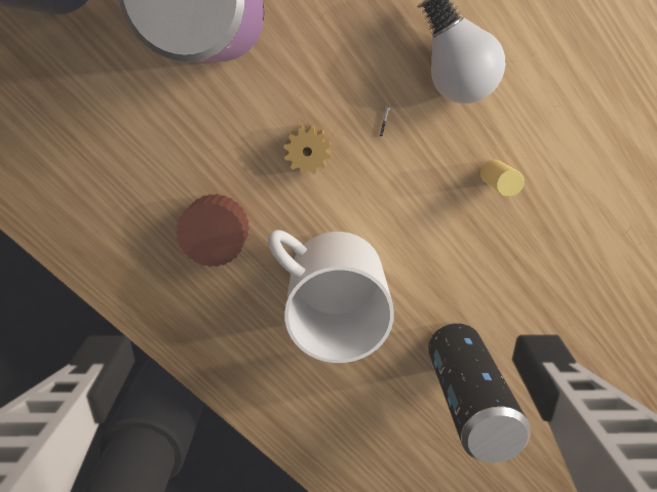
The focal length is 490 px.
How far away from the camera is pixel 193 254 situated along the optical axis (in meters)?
0.428

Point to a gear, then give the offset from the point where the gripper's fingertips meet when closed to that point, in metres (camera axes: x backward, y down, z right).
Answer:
(304, 156), offset (-0.278, -0.101, -0.019)

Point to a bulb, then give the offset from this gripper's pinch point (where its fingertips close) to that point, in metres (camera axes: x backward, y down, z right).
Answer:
[462, 54], offset (-0.225, -0.164, 0.097)

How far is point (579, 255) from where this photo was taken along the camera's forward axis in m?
0.463

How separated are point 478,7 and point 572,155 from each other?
150mm

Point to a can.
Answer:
[196, 27]

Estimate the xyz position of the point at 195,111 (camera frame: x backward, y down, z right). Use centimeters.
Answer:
(-41.3, -11.4, -11.2)

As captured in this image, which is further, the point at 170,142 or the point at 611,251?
the point at 611,251

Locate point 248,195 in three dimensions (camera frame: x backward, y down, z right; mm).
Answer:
(-439, -46, -71)

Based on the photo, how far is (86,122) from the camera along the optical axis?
0.415 meters

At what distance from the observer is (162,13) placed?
11.30 inches

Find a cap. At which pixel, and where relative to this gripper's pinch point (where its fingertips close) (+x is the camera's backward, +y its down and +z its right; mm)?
(213, 230), offset (-293, -40, -98)

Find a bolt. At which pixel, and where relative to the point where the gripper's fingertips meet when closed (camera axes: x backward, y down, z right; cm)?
(384,120), offset (-28.6, -13.3, 4.8)

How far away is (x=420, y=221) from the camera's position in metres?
0.450

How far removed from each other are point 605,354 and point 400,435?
22.8 cm

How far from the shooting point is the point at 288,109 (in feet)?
1.356

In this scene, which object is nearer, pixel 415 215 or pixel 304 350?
pixel 304 350

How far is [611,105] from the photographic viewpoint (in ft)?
1.360

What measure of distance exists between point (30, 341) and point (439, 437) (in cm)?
57.9

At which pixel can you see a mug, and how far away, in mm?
[335,298], 472 mm

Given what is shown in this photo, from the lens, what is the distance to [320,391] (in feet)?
1.689

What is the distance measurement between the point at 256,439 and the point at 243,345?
0.389ft

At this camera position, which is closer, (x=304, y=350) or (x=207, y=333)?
(x=304, y=350)
